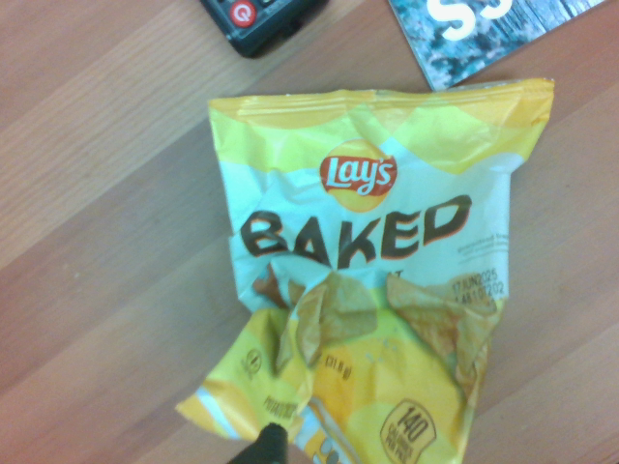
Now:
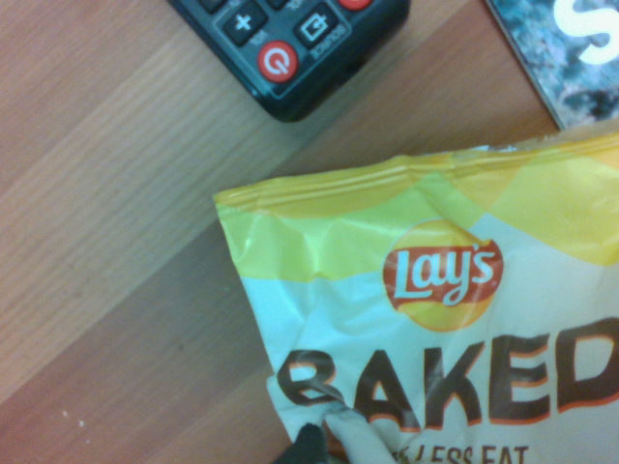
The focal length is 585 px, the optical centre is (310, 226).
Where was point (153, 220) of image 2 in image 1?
[147, 124]
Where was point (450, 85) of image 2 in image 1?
[359, 49]
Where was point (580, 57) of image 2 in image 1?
[443, 35]
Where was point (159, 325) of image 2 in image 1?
[143, 203]
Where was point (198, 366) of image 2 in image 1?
[169, 238]
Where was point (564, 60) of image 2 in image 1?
[432, 36]
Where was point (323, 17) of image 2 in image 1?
out of view
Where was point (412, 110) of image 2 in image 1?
[333, 63]
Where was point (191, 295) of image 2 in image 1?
[169, 183]
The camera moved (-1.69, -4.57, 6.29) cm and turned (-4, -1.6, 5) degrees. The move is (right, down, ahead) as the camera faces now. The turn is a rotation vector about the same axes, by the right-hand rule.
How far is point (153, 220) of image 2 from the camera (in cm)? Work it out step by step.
Match in image 1: (147, 124)
Lens distortion: small
Without the rotation = (147, 124) rotated by (4, 1.6, -5) degrees = (152, 96)
Parallax in y = 96 - 220 = -124 px
Pixels from centre = 96 - 226 = -130 px
Depth = (focal length * move down - pixels from centre * move ahead) / parallax = (585 * (-4.57) - (-130) * 6.29) / (-124) = (-2673.45 - (-817.7)) / (-124) = -1855.75 / (-124) = 15.0 cm
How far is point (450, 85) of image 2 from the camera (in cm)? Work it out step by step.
Match in image 1: (359, 49)
Lens distortion: small
Without the rotation = (359, 49) rotated by (4, 1.6, -5) degrees = (359, -2)
Parallax in x = 359 - 450 = -91 px
Pixels from centre = 359 - 310 = 49 px
Depth = (focal length * move right - pixels from centre * move ahead) / parallax = (585 * (-1.69) - 49 * 6.29) / (-91) = (-988.65 - 308.21) / (-91) = -1296.86 / (-91) = 14.3 cm
